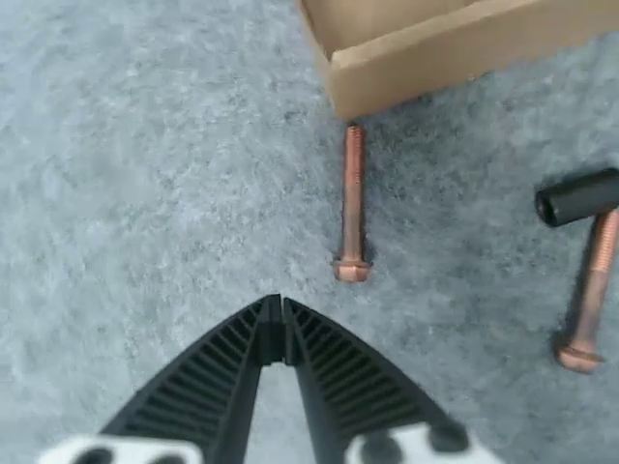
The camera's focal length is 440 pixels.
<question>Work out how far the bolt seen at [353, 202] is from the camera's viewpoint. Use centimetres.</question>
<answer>20.9 cm</answer>
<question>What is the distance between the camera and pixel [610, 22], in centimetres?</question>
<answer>19.2 cm</answer>
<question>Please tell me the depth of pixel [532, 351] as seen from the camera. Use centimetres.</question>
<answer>20.7 cm</answer>
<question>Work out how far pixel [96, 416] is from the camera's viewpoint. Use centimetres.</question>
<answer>23.2 cm</answer>
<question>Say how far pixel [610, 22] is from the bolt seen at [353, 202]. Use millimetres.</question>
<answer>139 mm</answer>
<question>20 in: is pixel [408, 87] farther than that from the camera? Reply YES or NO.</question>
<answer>NO</answer>
